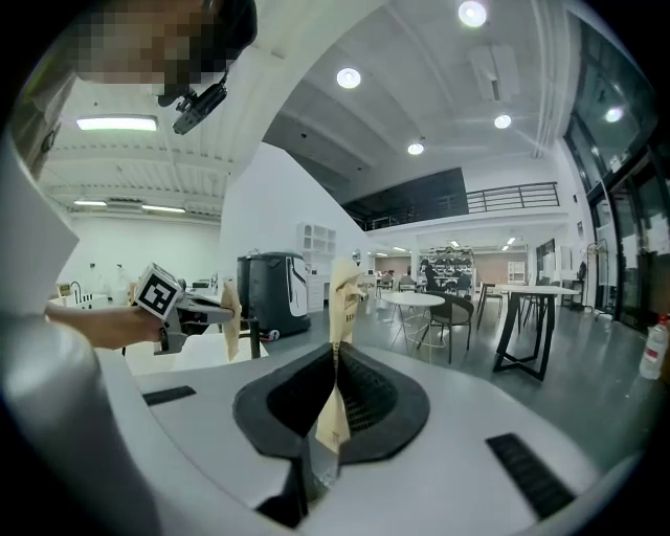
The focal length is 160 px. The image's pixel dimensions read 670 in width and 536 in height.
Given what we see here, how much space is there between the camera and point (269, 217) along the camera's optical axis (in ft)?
9.34

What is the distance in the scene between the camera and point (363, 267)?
5.18 metres

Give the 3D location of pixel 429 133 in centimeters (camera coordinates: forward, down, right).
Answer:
(442.0, -503.7, 343.2)

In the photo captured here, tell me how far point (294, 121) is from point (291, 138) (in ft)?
2.84

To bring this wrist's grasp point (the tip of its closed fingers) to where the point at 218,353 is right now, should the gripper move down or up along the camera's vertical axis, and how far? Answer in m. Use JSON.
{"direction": "down", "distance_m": 0.354}

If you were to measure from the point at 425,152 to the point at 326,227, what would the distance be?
5.58 metres

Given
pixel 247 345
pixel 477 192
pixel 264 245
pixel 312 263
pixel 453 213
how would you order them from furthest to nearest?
1. pixel 453 213
2. pixel 477 192
3. pixel 312 263
4. pixel 264 245
5. pixel 247 345

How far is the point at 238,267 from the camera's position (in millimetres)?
2068

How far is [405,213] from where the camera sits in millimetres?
6767

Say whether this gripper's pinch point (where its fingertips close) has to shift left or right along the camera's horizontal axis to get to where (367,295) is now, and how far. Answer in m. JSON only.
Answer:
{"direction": "right", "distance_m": 0.970}

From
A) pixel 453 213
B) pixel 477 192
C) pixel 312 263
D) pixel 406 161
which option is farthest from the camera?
pixel 406 161

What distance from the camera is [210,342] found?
0.66 meters

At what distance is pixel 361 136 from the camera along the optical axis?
208.26 inches

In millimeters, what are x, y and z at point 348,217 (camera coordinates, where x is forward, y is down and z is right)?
(4713, -1510, 280)

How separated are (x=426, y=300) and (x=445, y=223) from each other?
5.26m

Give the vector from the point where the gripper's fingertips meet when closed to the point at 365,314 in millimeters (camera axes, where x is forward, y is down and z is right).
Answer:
(3028, 936, 559)

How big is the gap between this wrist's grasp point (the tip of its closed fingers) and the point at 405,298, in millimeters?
1235

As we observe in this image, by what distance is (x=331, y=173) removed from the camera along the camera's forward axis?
7.56 m

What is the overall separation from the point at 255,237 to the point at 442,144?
23.817 feet

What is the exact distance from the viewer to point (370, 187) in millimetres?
7454

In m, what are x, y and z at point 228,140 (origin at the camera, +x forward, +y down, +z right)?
(1.615, -1.790, -1.568)

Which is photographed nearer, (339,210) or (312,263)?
(312,263)

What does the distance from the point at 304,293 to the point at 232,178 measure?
1986 mm

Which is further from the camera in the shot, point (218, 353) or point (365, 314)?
point (365, 314)

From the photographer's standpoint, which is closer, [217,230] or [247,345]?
[247,345]

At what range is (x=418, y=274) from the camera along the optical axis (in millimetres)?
5792

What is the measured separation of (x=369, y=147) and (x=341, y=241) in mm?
4857
